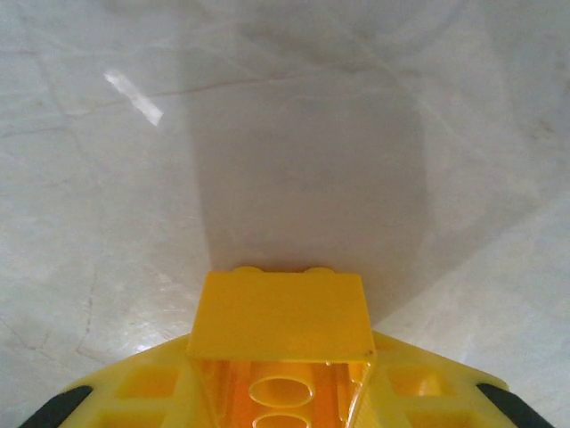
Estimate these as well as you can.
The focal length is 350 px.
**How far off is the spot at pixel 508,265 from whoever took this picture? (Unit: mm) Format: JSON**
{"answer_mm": 76}

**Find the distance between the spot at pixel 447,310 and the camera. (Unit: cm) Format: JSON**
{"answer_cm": 8.6}

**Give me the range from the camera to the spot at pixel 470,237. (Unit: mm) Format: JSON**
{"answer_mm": 72}

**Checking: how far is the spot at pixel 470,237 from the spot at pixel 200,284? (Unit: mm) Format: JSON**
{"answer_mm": 61}

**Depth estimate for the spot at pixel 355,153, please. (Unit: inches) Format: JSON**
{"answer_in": 2.4}

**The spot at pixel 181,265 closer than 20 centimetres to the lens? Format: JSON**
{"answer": true}

